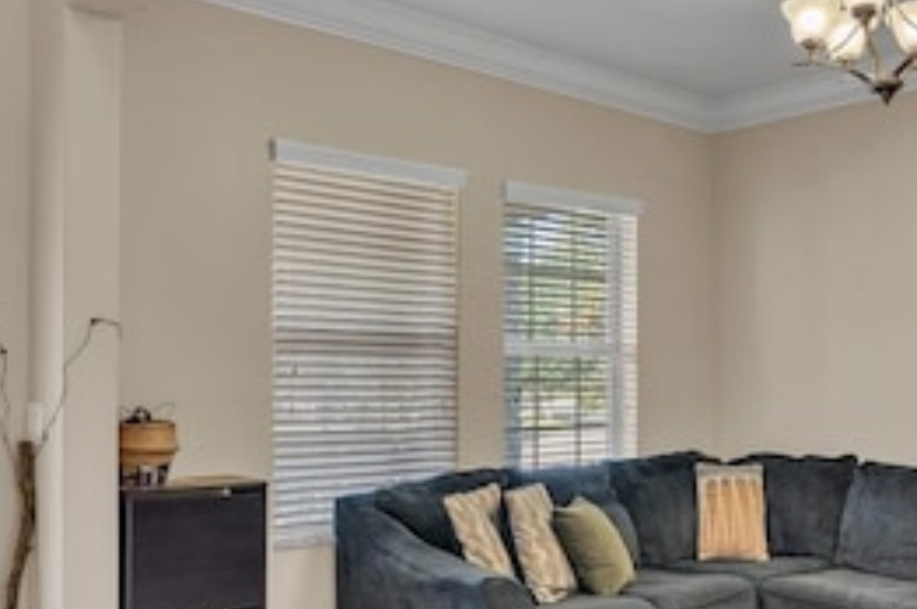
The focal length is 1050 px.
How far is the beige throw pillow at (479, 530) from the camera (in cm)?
416.0
